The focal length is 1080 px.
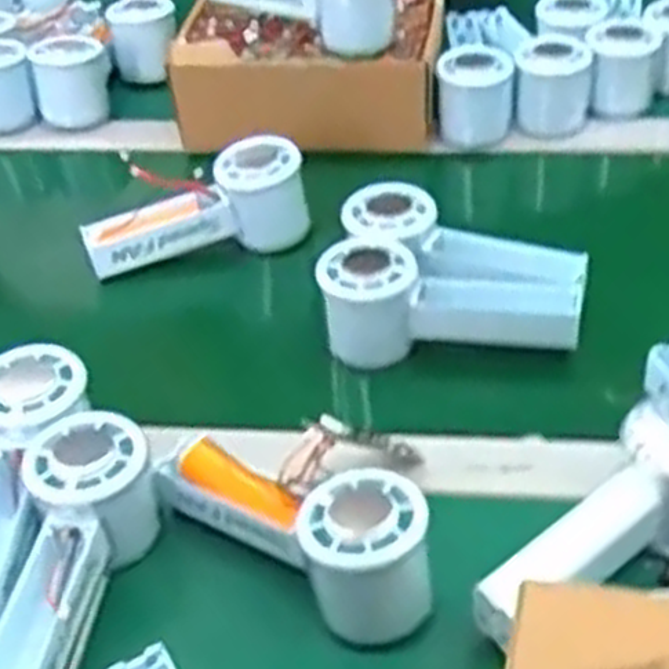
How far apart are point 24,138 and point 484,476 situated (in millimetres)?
513

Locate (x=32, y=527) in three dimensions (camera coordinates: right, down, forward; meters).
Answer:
(-0.142, 0.091, 0.514)

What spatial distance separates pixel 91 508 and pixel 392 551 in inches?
5.61

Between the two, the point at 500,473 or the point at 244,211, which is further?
the point at 244,211

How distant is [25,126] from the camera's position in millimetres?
914

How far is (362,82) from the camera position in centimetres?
97.5

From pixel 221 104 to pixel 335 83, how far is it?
122mm

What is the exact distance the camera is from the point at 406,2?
2.822 feet

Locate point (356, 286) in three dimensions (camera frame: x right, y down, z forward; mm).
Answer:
(13, -27, 609)

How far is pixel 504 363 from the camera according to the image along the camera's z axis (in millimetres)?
668

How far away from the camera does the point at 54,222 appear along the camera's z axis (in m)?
0.99

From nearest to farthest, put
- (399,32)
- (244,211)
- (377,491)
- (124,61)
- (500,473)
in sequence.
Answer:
(377,491)
(500,473)
(244,211)
(399,32)
(124,61)

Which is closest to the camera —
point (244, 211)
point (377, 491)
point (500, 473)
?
point (377, 491)

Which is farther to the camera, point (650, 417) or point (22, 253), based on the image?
point (22, 253)

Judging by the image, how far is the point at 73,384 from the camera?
562 mm

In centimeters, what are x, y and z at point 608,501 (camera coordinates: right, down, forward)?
(12.5, 7.6, 48.6)

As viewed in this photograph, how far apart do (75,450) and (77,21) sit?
0.57 metres

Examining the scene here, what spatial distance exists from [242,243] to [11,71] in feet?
0.90

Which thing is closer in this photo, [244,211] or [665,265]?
[244,211]

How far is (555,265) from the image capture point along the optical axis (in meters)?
0.64

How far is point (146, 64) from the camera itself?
953mm

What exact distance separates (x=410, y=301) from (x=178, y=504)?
17.9 cm

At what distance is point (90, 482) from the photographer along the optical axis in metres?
0.50
